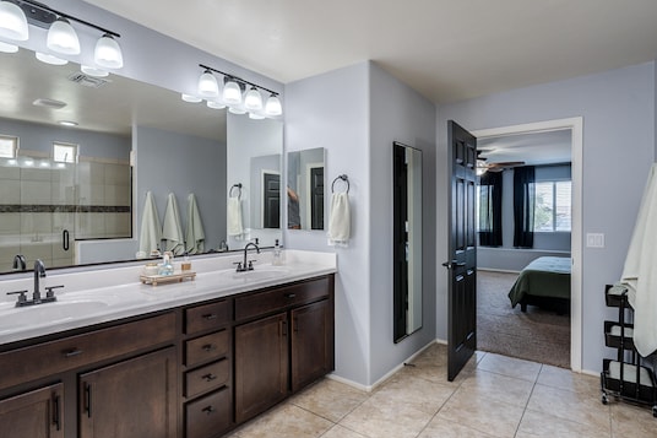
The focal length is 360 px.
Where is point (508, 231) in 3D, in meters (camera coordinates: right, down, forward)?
(4.16, 0.28, 8.19)

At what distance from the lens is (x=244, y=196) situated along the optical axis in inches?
115

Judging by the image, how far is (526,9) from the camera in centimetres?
198

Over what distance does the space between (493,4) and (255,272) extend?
224 centimetres

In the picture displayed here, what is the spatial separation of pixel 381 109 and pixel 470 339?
219 centimetres

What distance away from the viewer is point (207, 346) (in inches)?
78.1

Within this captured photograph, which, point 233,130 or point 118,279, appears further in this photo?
point 233,130

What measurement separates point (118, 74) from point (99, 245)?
39.5 inches

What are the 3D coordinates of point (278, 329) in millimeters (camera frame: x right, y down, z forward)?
(-332, 739, 2411)

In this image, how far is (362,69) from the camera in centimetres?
269

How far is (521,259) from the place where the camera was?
780 centimetres

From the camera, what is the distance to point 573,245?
3006mm

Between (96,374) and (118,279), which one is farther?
(118,279)

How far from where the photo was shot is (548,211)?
7.79m

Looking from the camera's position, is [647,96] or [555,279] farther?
[555,279]

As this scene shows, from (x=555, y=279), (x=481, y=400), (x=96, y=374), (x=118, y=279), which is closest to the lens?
(x=96, y=374)

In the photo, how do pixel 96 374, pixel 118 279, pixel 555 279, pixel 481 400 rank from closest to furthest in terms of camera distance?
pixel 96 374, pixel 118 279, pixel 481 400, pixel 555 279

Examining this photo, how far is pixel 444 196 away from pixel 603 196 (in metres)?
1.33

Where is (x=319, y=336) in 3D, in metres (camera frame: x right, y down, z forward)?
(-0.07, 0.90, 2.75)

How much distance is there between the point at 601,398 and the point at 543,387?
0.36m

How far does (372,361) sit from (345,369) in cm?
25

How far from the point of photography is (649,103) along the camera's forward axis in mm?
2694

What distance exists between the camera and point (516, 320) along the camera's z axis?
4490mm
